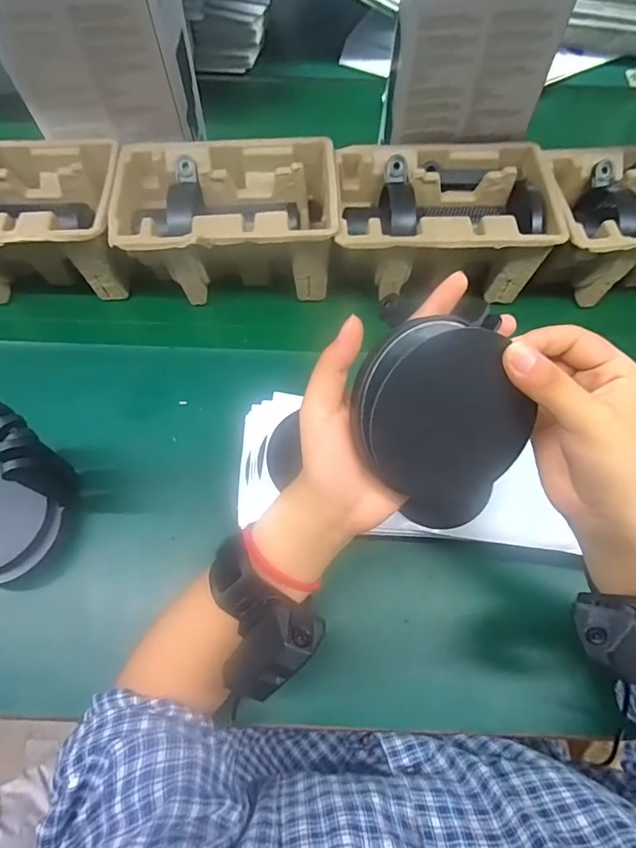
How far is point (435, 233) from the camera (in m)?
0.457
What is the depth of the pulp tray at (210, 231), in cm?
50.7
